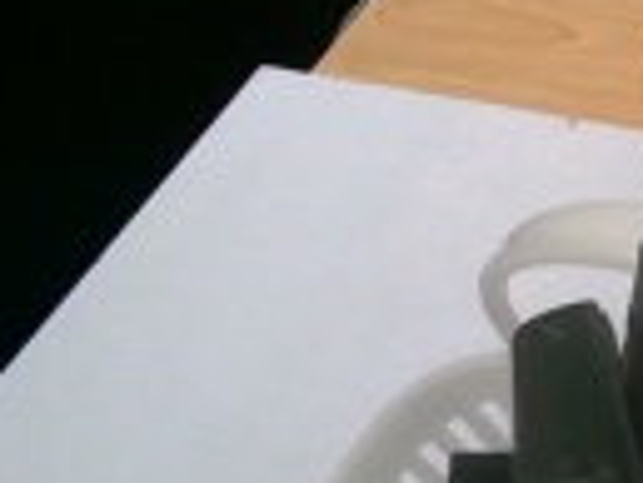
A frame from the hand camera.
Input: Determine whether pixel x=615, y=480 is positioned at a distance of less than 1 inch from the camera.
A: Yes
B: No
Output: B
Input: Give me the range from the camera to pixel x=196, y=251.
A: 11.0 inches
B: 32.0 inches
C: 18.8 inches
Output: C
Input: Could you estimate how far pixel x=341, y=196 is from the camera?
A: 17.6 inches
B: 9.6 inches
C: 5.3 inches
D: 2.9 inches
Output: A
